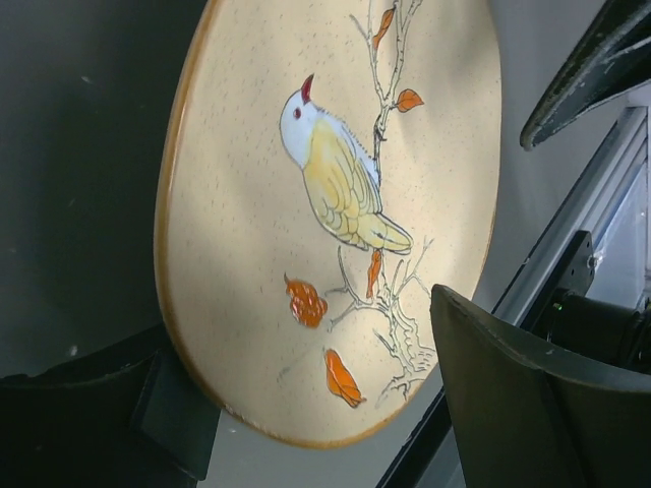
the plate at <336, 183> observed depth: 140 mm
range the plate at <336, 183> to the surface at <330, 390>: 78 mm
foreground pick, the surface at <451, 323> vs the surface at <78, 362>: the surface at <78, 362>
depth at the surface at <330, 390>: 151 mm
